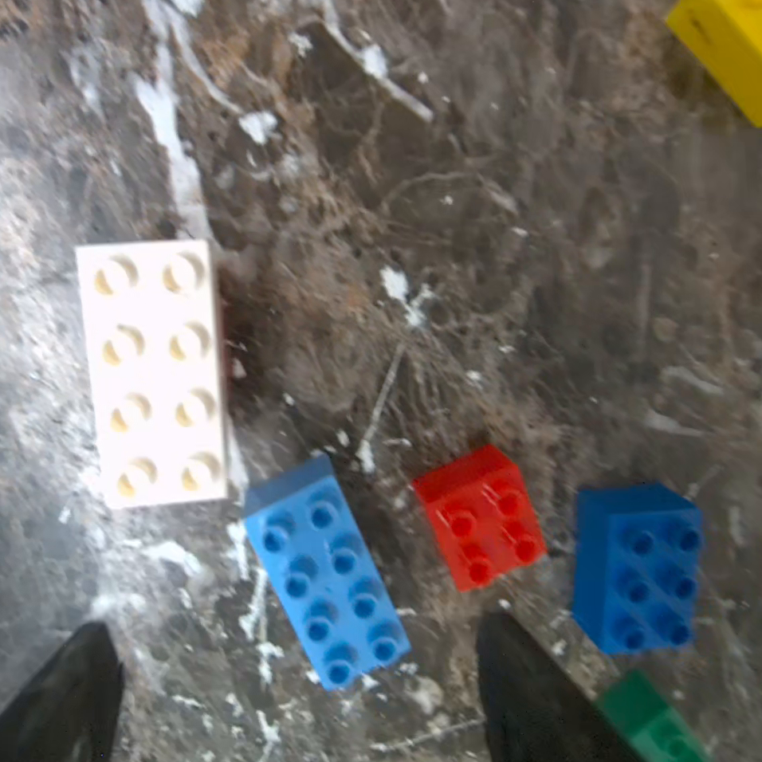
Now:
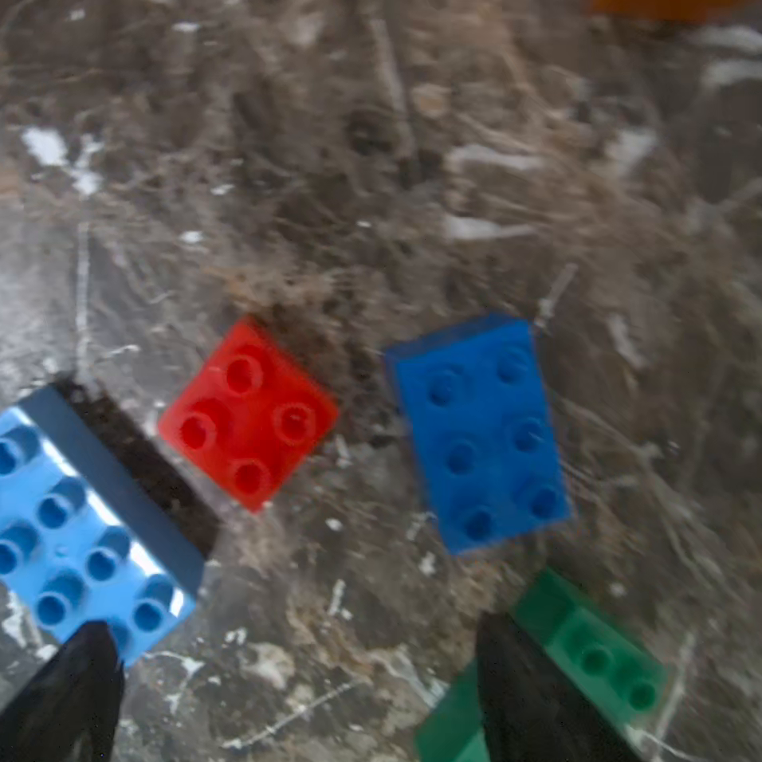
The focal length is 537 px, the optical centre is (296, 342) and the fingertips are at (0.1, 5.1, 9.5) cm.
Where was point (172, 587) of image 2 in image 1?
[399, 631]
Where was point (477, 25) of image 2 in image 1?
[709, 289]
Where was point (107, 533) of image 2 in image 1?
[361, 581]
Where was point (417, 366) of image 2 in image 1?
[621, 519]
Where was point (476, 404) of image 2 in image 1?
[658, 557]
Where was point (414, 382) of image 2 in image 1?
[615, 529]
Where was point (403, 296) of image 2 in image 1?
[603, 457]
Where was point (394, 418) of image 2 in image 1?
[570, 539]
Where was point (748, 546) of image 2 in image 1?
out of view
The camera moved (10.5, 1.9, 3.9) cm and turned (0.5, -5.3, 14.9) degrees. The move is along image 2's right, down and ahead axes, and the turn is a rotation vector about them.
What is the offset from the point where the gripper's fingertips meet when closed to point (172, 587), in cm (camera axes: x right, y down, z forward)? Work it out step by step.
Same point in image 1: (399, 631)
Lens distortion: small
With the camera's turn undone = (399, 631) rotated by (-0.5, 5.3, -14.9) degrees = (526, 601)
Disparity in x = 526 - 172 = 354 px
Pixels from centre = 526 - 296 = 230 px
Depth = (focal length · move right - pixels from centre · move ahead) / disparity = (537 · 10.5 - 230 · 3.9) / 354 = (5638.5 - 897) / 354 = 4741.5 / 354 = 13.4 cm
Right of the camera ≈ -3.1 cm
Down from the camera ≈ 5.7 cm
Offset = (right, down, depth) - fingertips = (-3.1, 5.7, 13.4) - (0.1, 5.1, 9.5) = (-3.2, 0.6, 3.9) cm
Would the fingertips close on that exact spot? no
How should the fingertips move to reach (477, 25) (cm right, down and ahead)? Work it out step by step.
Same point in image 1: (709, 289)
Lens distortion: small
With the camera's turn undone = (709, 289) rotated by (-0.5, 5.3, -14.9) degrees = (763, 170)
Disparity in x = 763 - 477 = 286 px
Pixels from centre = 763 - 296 = 467 px
Depth = (focal length · move right - pixels from centre · move ahead) / disparity = (537 · 10.5 - 467 · 3.9) / 286 = (5638.5 - 1821.3) / 286 = 3817.2 / 286 = 13.3 cm
Right of the camera ≈ 4.5 cm
Down from the camera ≈ -7.3 cm
Offset = (right, down, depth) - fingertips = (4.5, -7.3, 13.3) - (0.1, 5.1, 9.5) = (4.4, -12.4, 3.8) cm
Would the fingertips close on that exact spot? no
